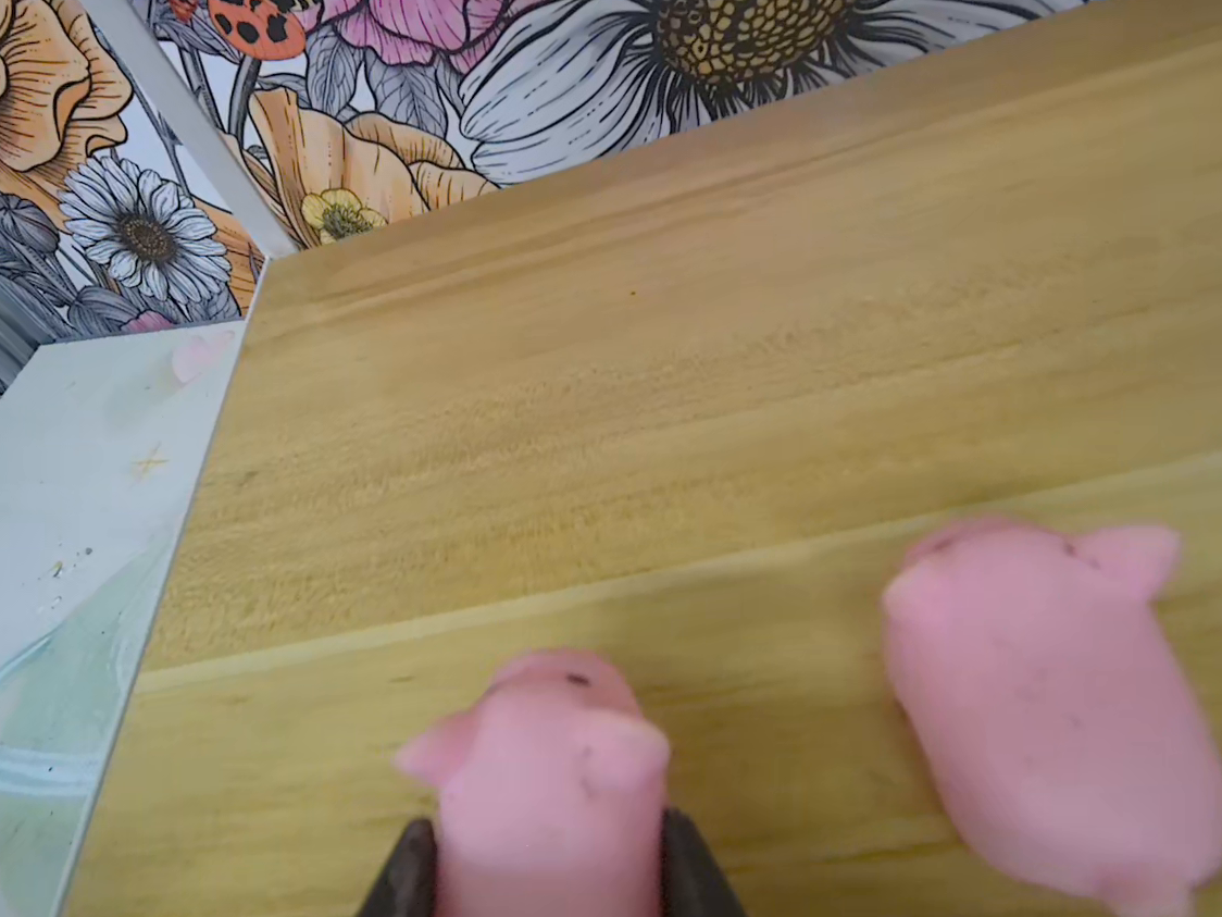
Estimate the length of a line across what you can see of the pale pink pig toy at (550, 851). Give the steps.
Physical span ≈ 2.6 cm
Opposite edges: (438, 851), (660, 851)
Span in the image = 660 - 438 = 222 px
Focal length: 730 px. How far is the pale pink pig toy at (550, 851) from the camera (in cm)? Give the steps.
Distance = focal length × physical span / span in the image = 730 × 2.6 / 222 = 8.5 cm
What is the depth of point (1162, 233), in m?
0.147
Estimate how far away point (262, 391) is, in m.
0.206
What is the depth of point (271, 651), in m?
0.152
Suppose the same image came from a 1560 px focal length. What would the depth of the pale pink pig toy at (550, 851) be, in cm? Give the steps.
Distance = focal length × physical span / span in the image = 1560 × 2.6 / 222 = 18.3 cm
